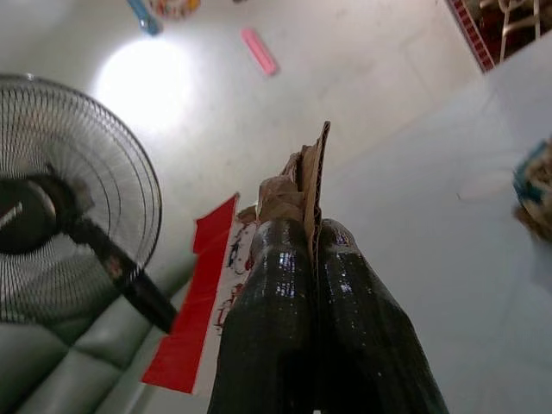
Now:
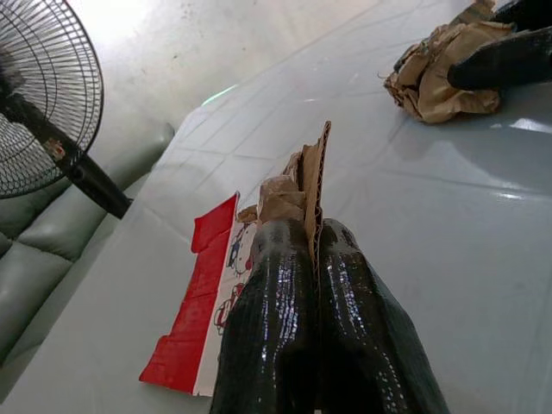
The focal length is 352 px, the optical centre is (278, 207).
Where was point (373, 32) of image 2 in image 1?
[435, 143]
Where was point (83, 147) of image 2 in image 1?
[140, 267]
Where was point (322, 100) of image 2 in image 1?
[393, 226]
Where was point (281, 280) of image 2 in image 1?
moved
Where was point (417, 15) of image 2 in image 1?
[486, 125]
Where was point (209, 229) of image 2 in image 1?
on the gripper
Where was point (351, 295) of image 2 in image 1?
on the gripper
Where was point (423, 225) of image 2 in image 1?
out of view
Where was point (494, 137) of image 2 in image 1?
out of view
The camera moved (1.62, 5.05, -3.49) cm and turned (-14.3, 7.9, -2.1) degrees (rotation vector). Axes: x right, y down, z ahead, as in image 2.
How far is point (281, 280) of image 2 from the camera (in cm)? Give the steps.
Match in image 1: it moved, so can't triangulate
Estimated depth ≈ 6.5 cm
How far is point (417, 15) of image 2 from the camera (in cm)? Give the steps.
Match in image 1: (486, 125)
Lens distortion: small
With the camera's turn undone = (486, 125) rotated by (14.3, -7.9, 2.1) degrees = (444, 42)
Disparity in x = 444 − 417 = 27 px
Pixels from centre = 444 − 278 = 166 px
Depth = (focal length × move right − pixels from centre × move ahead) ÷ disparity = (352 × 1.62 − 166 × (-3.49)) ÷ 27 = (570.24 − (-579.34)) ÷ 27 = 1149.58 ÷ 27 = 42.6 cm
